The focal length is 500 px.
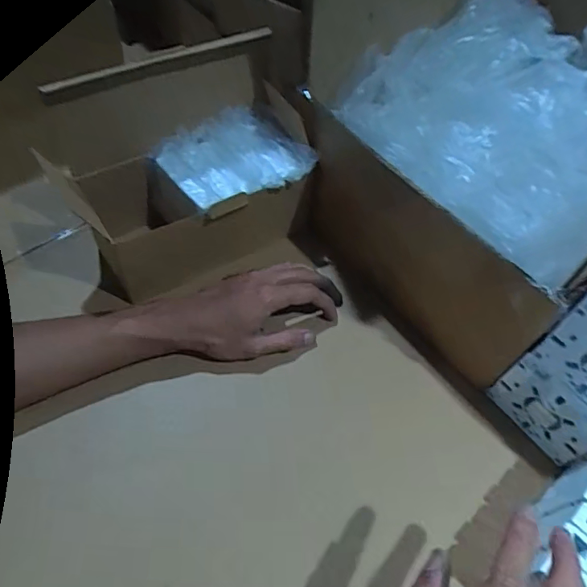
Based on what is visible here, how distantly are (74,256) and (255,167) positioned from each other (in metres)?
0.212

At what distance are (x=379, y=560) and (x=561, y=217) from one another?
30.5cm

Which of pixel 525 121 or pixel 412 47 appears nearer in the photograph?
pixel 525 121

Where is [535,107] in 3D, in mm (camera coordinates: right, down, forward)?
(221, -170, 457)

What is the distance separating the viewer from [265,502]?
410 millimetres

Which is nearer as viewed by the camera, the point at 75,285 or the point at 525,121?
the point at 525,121

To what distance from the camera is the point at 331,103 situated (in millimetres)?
483

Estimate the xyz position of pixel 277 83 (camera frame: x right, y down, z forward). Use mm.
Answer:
(-15, -202, 480)

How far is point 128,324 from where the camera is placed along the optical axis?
432 millimetres

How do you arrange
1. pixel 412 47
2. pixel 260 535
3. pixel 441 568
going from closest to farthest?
pixel 441 568
pixel 260 535
pixel 412 47

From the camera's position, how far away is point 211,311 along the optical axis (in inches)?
17.50

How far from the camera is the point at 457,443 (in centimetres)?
44.4

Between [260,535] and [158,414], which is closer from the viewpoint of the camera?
[260,535]

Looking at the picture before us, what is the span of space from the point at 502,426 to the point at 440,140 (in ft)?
0.874

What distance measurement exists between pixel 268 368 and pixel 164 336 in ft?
0.336

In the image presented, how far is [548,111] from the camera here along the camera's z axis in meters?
0.465

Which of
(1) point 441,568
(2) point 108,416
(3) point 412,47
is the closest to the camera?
(1) point 441,568

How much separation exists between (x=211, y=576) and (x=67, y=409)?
0.601ft

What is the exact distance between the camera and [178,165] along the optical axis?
0.484 m

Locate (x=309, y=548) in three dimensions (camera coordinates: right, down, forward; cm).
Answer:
(1.2, 19.8, 38.9)

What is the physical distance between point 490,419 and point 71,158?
451 millimetres

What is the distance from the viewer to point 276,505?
40.9 centimetres

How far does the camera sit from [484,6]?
18.53 inches
